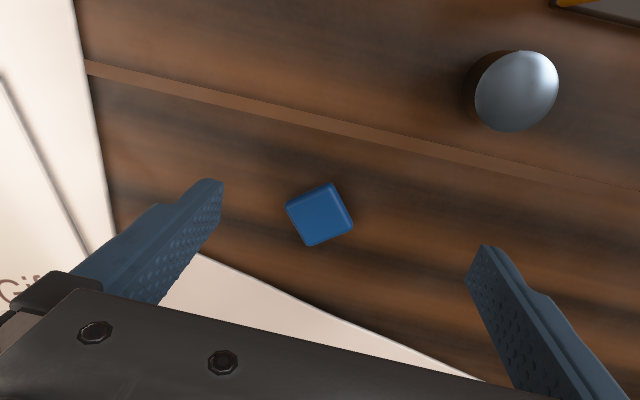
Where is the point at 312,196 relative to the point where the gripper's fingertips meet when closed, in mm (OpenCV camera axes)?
(-15, -16, 8)

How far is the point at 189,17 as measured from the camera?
0.14m

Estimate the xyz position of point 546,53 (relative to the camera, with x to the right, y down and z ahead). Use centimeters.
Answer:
(8.8, -5.7, 13.5)

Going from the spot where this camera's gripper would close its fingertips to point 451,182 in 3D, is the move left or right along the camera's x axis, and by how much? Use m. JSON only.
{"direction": "right", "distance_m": 0.048}

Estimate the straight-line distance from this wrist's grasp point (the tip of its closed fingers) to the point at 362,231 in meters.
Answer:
0.02

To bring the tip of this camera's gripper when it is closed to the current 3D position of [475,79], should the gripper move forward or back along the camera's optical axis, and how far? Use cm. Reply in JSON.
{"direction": "back", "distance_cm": 2.4}

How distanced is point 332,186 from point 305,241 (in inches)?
1.22

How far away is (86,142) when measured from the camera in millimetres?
164

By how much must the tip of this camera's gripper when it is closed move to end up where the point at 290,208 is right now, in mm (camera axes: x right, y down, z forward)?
(-26, -10, 11)

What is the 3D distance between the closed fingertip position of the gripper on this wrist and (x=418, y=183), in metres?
0.04

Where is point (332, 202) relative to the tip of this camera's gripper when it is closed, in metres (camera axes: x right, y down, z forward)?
(-0.006, -0.013, 0.008)

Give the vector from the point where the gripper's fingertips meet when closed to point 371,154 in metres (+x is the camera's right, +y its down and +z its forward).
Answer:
(0.011, -0.035, 0.006)

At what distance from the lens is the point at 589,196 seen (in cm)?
15.6

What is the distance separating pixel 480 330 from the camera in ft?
0.63

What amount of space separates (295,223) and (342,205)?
2.4 centimetres

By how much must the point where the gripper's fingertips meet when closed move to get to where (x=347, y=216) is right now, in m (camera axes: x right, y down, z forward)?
(0.001, -0.006, 0.012)

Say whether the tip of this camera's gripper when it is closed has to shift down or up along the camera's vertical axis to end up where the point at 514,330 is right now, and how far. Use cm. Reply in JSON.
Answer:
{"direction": "down", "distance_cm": 2.8}

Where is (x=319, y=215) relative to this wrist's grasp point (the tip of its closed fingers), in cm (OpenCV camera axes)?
(-1.2, -0.7, 1.2)

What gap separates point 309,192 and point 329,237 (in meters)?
0.02

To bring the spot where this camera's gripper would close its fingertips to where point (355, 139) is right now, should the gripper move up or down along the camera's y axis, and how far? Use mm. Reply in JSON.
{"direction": "up", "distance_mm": 41}
